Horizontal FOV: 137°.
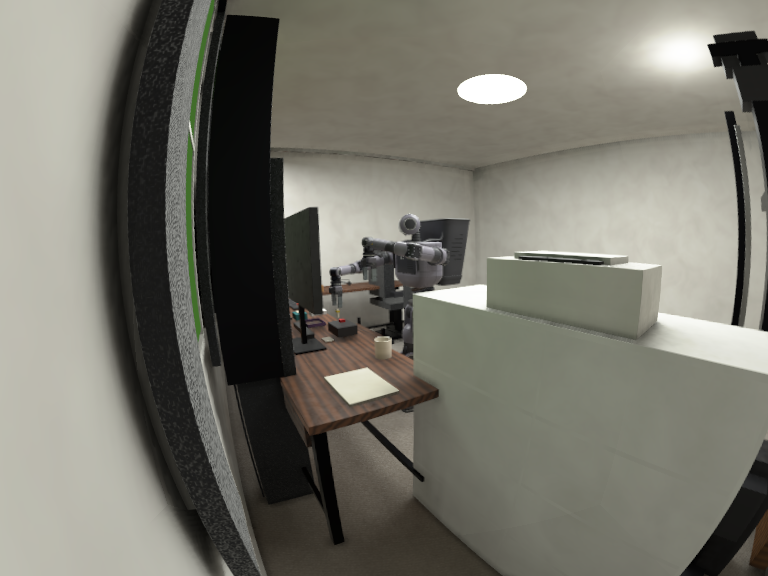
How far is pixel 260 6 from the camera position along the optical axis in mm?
1183

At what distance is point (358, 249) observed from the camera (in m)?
4.786

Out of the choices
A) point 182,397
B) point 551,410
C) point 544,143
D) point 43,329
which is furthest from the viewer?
point 544,143

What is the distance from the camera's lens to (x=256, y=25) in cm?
104.7

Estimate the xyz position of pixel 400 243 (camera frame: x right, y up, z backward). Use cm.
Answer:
(8.6, 23.3, -166.4)

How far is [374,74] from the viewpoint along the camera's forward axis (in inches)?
85.81

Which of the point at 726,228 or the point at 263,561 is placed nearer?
the point at 263,561

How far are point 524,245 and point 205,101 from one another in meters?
4.988

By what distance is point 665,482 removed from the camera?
43.2 cm

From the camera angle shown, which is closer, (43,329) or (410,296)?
(43,329)

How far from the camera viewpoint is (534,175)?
14.935ft

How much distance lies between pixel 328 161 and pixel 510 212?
3124 mm

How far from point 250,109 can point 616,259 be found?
1415 millimetres

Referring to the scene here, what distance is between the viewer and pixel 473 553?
1.030 meters

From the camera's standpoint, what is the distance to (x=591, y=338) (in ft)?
2.116

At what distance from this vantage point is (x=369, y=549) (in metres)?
1.101

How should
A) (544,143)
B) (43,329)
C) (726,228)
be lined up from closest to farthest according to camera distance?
(43,329)
(726,228)
(544,143)

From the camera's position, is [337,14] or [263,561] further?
[337,14]

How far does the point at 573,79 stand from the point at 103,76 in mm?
2985

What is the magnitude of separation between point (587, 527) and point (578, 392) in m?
0.438

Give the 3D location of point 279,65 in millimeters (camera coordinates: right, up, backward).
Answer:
(-775, 1649, -1887)

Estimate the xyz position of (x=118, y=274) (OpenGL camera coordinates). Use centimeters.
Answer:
(-28.6, 1.5, -26.2)

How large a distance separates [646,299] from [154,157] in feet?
3.002
